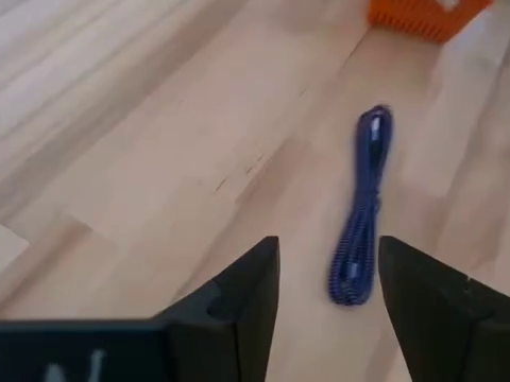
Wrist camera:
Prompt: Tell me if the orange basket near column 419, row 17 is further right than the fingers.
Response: yes

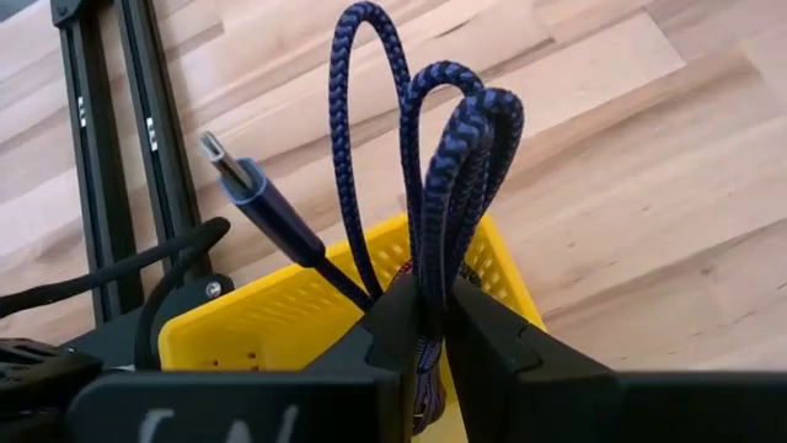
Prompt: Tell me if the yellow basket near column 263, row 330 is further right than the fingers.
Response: no

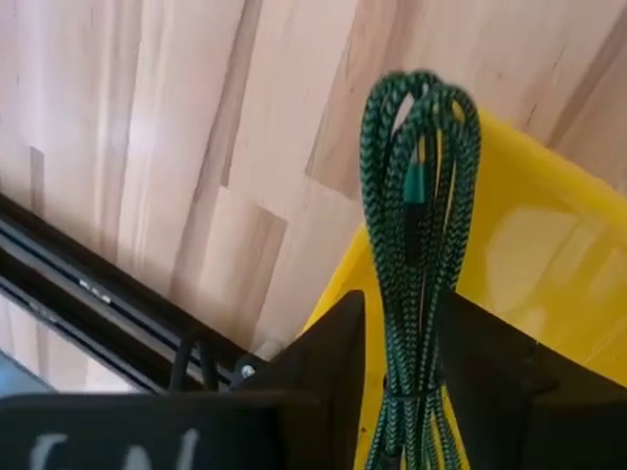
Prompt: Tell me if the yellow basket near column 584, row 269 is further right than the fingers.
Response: yes

